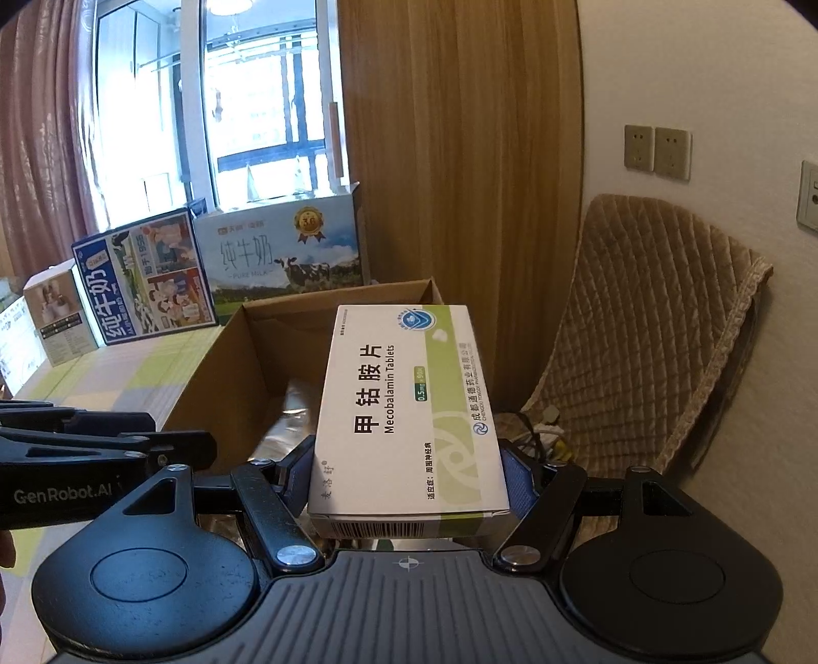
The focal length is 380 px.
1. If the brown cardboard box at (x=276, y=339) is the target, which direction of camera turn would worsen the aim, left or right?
Right
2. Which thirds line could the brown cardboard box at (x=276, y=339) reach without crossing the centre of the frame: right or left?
Left
